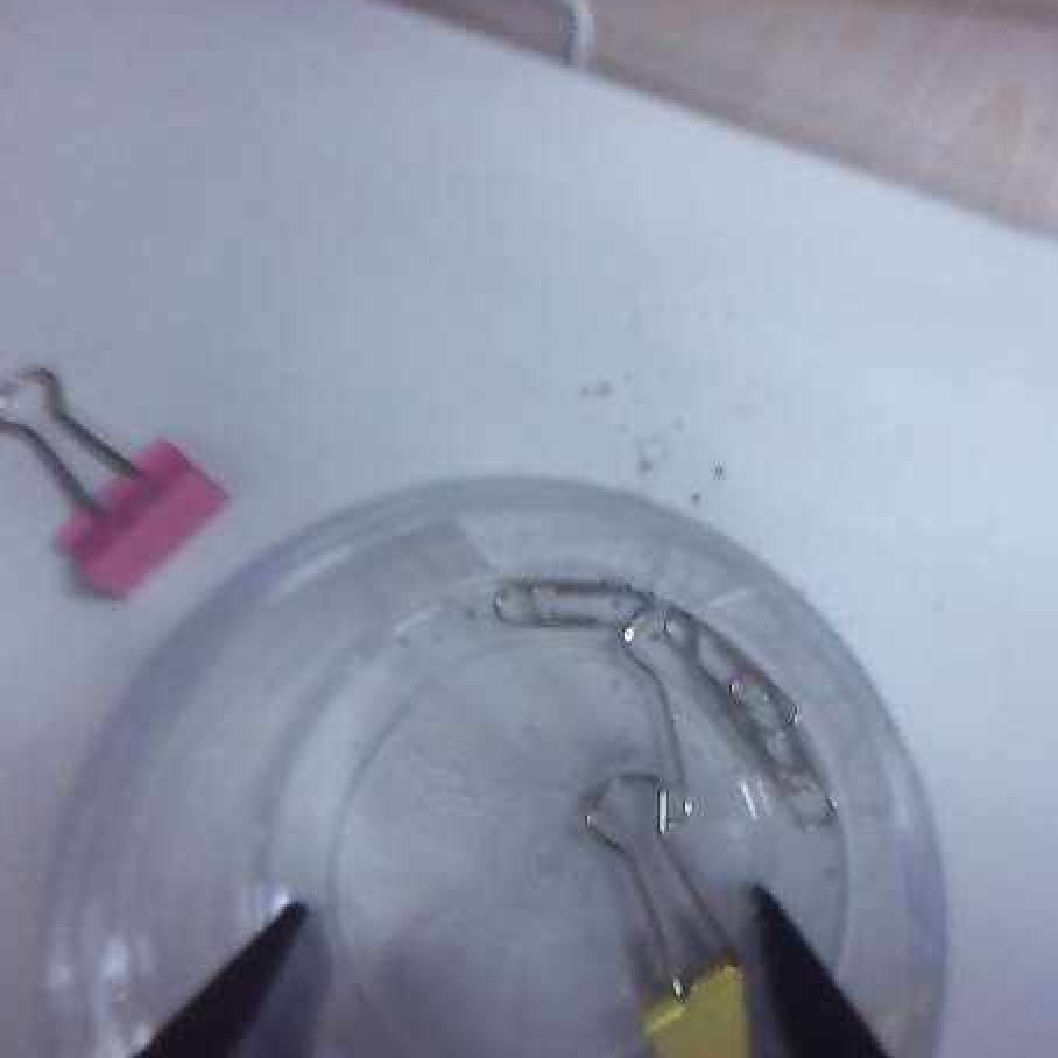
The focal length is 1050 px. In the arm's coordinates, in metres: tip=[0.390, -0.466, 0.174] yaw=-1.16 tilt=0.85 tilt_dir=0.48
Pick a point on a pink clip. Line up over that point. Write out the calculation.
Pink clip: at (127, 532)
Going straight down, the gripper lands at: (611, 902)
Gap right in the image ≈ -0.086 m
Gap up in the image ≈ 0.059 m
Image right, in the arm's axes = (cos(yaw), sin(yaw)) = (cos(-1.16), sin(-1.16)) = (0.399, -0.917)
Image up, in the arm's axes = (-sin(yaw), cos(yaw)) = (0.917, 0.399)
Move = gap right × image right + gap up × image up = -0.086 × (0.399, -0.917) + 0.059 × (0.917, 0.399) = (0.020, 0.102) m
Target = tip + move = (0.390, -0.466) + (0.020, 0.102) = (0.410, -0.364) m
Distance to move = √(0.020² + 0.102²) = 0.104 m
Lined up before the move (within 0.02 m)? 0.104 ≥ 0.02, so no
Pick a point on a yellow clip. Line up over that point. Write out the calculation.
Yellow clip: at (686, 1021)
Going straight down, the gripper lands at: (611, 902)
Gap right in the image ≈ 0.013 m
Gap up in the image ≈ -0.016 m
Image right, in the arm's axes = (cos(yaw), sin(yaw)) = (cos(-1.16), sin(-1.16)) = (0.399, -0.917)
Image up, in the arm's axes = (-sin(yaw), cos(yaw)) = (0.917, 0.399)
Move = gap right × image right + gap up × image up = 0.013 × (0.399, -0.917) + (-0.016) × (0.917, 0.399) = (-0.009, -0.018) m
Target = tip + move = (0.390, -0.466) + (-0.009, -0.018) = (0.381, -0.484) m
Distance to move = √((-0.009)² + (-0.018)²) = 0.02012 m
Lined up before the move (within 0.02 m)? 0.02012 ≥ 0.02, so no
